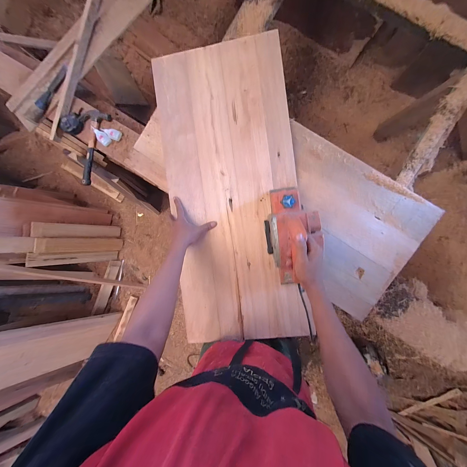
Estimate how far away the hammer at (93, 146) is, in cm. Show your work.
Edge pixels: (98, 111), (91, 183)
Physical size across the line of sight ~ 26.0 cm
Apparent size = sqrt((98 - 91)**2 + (183 - 111)**2) = 72 px
Focal length ~ 200 px
Distance from the camera = focal length * physical size / apparent size = 200 * 26.0 / 72 = 72.2 cm
